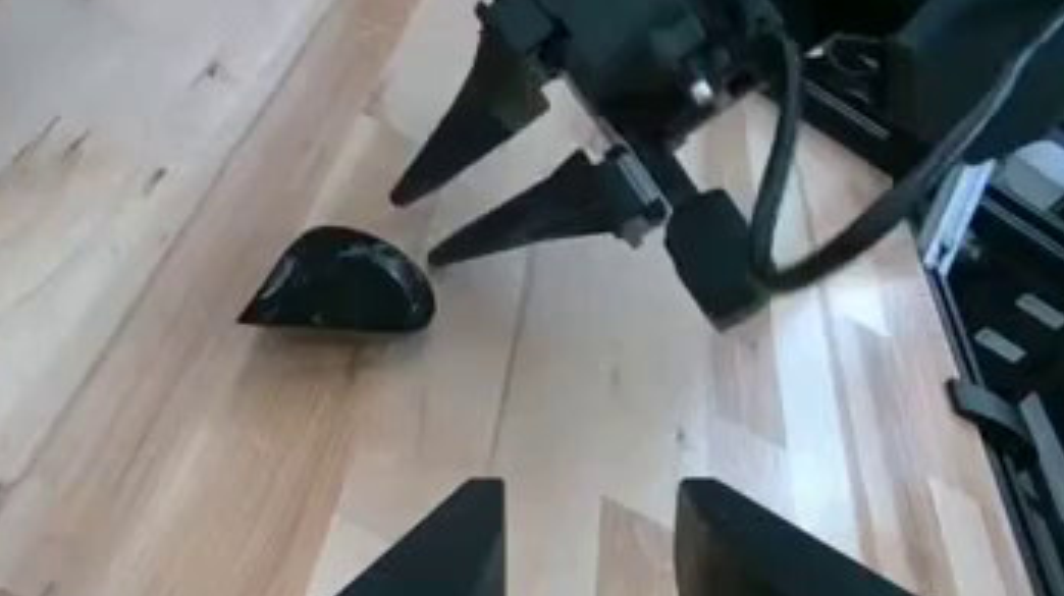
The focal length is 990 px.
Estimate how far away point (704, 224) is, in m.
0.33
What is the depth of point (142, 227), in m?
0.32
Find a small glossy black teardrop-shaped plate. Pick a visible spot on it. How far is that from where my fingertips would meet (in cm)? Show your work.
Where the fingertips would meet: at (600, 531), depth ≈ 11.0 cm
Small glossy black teardrop-shaped plate: at (350, 285), depth ≈ 31.6 cm
Ahead = object depth - fingertip depth = 31.6 - 11.0 = 20.6 cm
Right of the fingertips ≈ -6.0 cm
Down from the fingertips ≈ -4.2 cm
Distance = sqrt(ahead^2 + right^2 + down^2) = sqrt(20.6^2 + (-6.0)^2 + (-4.2)^2) = 21.9 cm
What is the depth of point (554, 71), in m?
0.34
